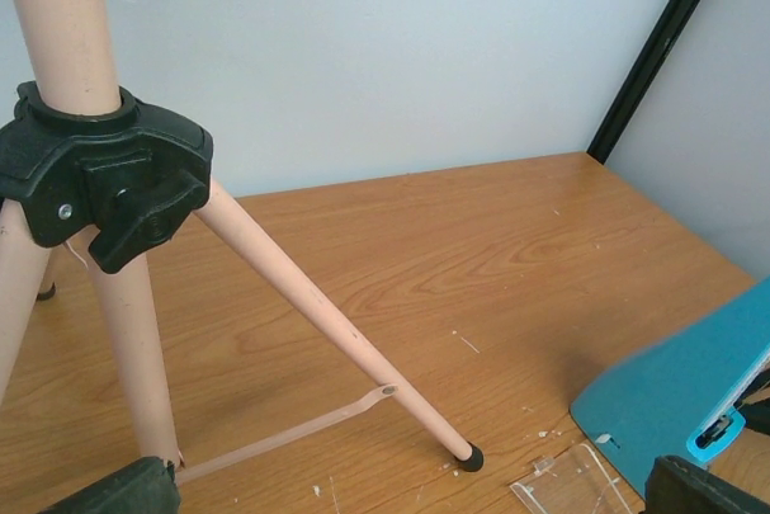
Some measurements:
- If the camera pans steadily, which direction, right or left, keeps the stand at [108, 170] in view the longest?
- left
- Which half of the photo should I crop off to keep the leg at [223, 216], right or left?
- right
